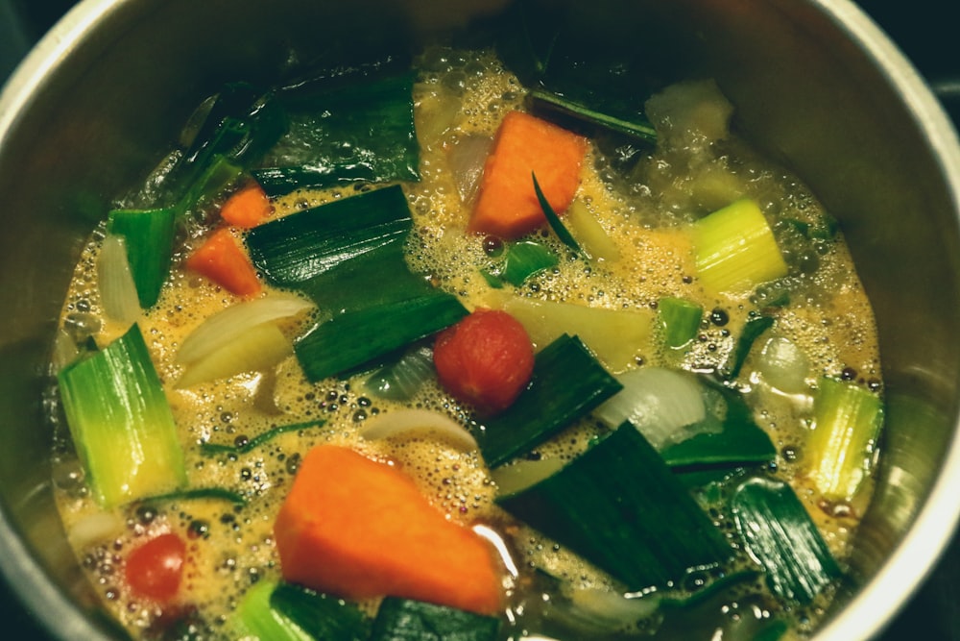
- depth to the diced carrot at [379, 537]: 30.8 cm
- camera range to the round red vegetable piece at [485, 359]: 32.4 cm
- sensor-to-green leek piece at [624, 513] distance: 31.7 cm
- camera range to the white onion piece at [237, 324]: 33.8 cm
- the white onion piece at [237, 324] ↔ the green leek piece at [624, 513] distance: 11.3 cm
